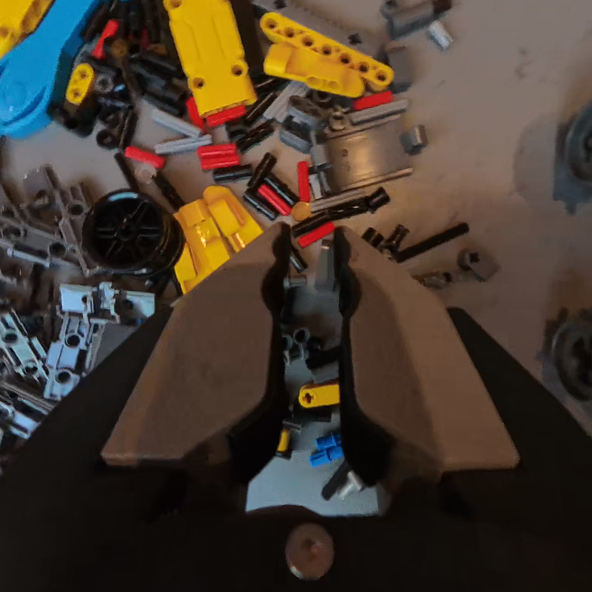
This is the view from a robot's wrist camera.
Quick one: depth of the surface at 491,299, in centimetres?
Approx. 16.7cm.
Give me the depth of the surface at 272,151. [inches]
Approx. 6.5in.
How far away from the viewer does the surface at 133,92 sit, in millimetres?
Approx. 165mm.
